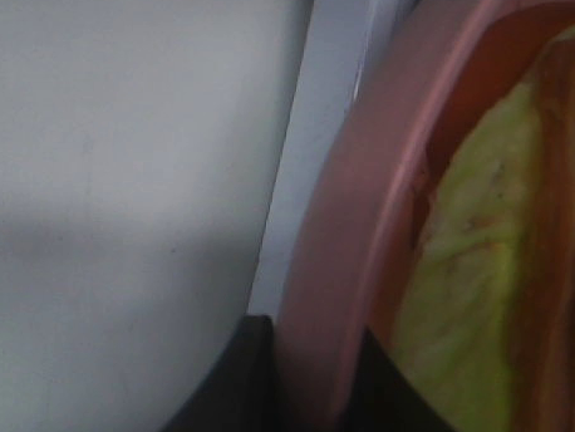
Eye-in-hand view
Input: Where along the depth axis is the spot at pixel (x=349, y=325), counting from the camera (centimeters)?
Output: 8.3 centimeters.
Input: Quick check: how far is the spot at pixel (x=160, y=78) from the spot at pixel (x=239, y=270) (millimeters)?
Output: 62 millimeters.
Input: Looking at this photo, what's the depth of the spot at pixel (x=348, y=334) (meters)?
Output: 0.084 meters.
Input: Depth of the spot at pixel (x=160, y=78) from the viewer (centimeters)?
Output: 17.2 centimeters.
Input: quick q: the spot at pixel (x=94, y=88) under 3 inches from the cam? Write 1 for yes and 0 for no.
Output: 0
